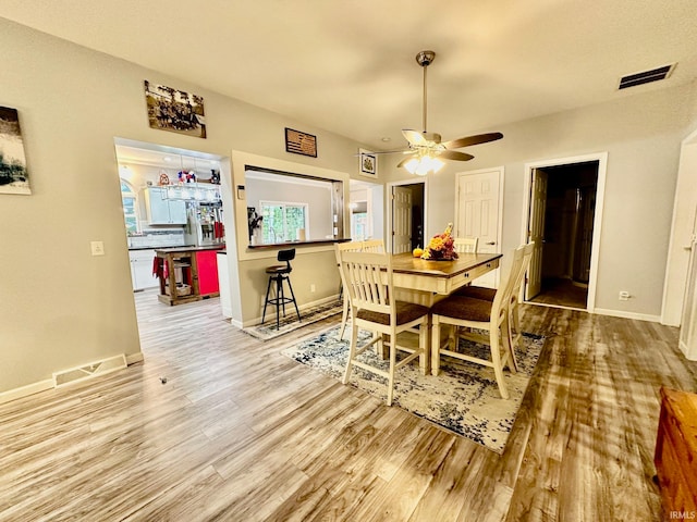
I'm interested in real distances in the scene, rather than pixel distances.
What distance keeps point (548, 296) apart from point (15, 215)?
21.1ft

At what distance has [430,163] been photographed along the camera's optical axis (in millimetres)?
2605

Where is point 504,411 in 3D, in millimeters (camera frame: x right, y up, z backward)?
(1037, -1001, -1847)

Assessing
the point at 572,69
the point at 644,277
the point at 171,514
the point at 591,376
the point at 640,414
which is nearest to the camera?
the point at 171,514

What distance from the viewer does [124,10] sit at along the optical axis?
6.16 feet

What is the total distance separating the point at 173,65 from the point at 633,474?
14.1 feet

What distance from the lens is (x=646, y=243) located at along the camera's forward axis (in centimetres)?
338

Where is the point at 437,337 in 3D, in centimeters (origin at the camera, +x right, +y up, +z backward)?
(73, -63, -229)

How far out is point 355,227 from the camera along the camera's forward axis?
10.2 meters

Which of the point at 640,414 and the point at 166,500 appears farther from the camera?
the point at 640,414

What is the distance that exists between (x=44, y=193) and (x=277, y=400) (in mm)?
2405

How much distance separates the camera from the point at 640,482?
1325 mm

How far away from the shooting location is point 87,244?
236 centimetres

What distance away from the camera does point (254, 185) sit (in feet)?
23.6

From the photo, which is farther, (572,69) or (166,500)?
(572,69)

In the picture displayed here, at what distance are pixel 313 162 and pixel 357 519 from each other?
398cm

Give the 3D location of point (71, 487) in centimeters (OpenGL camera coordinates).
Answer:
(-138, -113, -138)

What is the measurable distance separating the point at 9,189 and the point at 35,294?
2.57ft

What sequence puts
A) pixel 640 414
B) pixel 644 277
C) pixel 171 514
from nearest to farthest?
pixel 171 514, pixel 640 414, pixel 644 277

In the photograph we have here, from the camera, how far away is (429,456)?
1.51 m

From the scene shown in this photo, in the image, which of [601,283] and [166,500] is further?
[601,283]

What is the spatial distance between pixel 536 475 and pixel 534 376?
3.48 feet

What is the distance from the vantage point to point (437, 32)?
2133 millimetres
